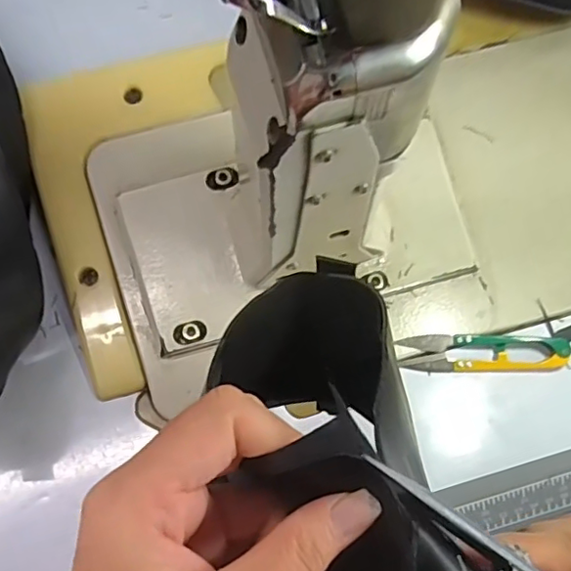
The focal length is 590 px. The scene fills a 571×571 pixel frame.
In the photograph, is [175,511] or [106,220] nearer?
[175,511]

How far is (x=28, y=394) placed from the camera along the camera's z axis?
35.1 cm

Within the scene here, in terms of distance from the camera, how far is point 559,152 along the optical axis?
0.394m

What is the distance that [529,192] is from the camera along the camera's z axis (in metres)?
0.389

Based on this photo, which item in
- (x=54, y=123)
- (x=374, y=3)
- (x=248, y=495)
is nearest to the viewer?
(x=248, y=495)

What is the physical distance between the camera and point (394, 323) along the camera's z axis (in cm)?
36.0

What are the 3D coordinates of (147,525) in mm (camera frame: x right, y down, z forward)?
(-35, 61, 140)

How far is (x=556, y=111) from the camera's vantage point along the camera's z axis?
1.322ft

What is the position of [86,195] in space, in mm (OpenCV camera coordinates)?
(-118, -46, 388)

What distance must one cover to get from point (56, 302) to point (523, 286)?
0.288 metres

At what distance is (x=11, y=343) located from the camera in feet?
1.077

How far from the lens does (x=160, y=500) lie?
0.471 ft

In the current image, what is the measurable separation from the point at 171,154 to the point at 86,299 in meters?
0.099

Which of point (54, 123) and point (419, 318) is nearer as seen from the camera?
point (419, 318)

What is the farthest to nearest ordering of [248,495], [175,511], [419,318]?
[419,318], [248,495], [175,511]

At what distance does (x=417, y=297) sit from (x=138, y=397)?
0.178 metres

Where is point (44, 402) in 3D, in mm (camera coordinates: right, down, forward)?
(-142, 73, 350)

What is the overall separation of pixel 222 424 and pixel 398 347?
0.739 feet

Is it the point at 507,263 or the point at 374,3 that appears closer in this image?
the point at 374,3

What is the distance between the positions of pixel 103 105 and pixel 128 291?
11.9 cm

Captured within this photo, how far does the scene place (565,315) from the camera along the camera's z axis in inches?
14.32

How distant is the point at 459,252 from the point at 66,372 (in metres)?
0.246

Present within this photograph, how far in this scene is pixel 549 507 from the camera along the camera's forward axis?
329mm
